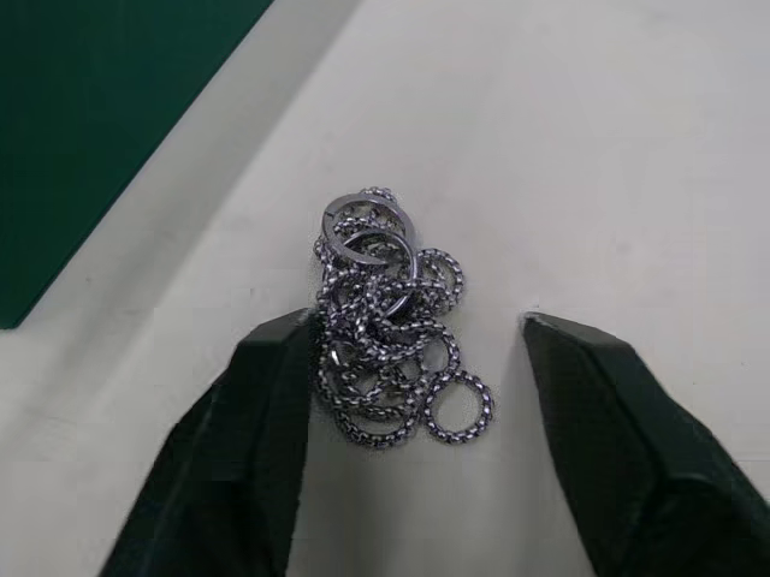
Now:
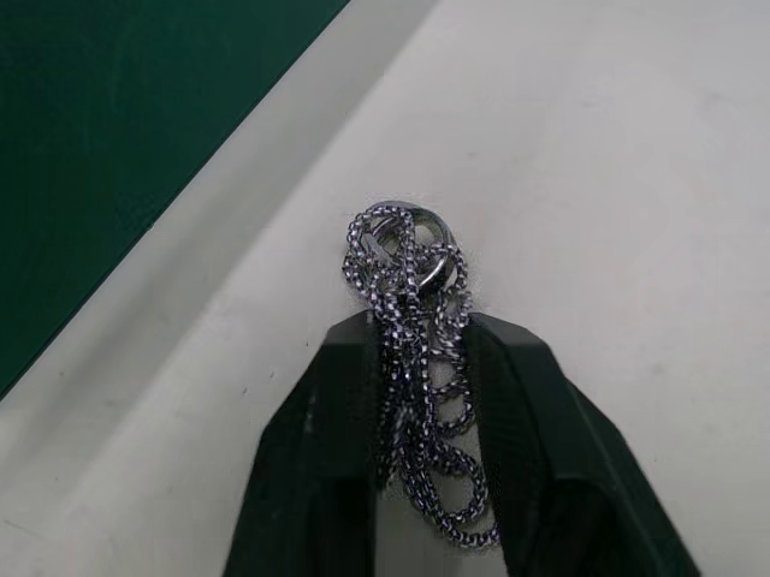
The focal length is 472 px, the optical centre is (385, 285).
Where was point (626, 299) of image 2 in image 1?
[589, 190]
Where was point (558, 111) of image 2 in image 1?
[516, 34]
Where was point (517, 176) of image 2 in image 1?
[483, 92]
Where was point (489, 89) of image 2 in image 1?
[450, 20]
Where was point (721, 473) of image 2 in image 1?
[682, 325]
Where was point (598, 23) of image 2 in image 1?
out of view
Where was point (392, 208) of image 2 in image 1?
moved
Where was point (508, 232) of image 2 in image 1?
[478, 141]
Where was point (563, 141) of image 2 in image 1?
[523, 60]
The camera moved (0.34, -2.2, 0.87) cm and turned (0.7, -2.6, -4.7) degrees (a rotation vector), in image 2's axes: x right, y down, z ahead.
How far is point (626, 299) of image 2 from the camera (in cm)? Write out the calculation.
Match in image 1: (589, 190)
Lens distortion: small
Without the rotation = (589, 190) rotated by (-0.7, 2.6, 4.7) degrees = (622, 212)
Parallax in y = 212 - 299 = -87 px
Pixels from centre = 212 - 285 = -73 px
Depth = (focal length * move down - pixels from centre * move ahead) / parallax = (472 * (-2.2) - (-73) * 0.87) / (-87) = (-1038.4 - (-63.51)) / (-87) = -974.89 / (-87) = 11.2 cm
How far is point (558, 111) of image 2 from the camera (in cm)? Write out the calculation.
Match in image 1: (516, 34)
Lens distortion: small
Without the rotation = (516, 34) rotated by (-0.7, 2.6, 4.7) degrees = (559, 50)
Parallax in y = 50 - 111 = -61 px
Pixels from centre = 50 - 285 = -235 px
Depth = (focal length * move down - pixels from centre * move ahead) / parallax = (472 * (-2.2) - (-235) * 0.87) / (-61) = (-1038.4 - (-204.45)) / (-61) = -833.95 / (-61) = 13.7 cm
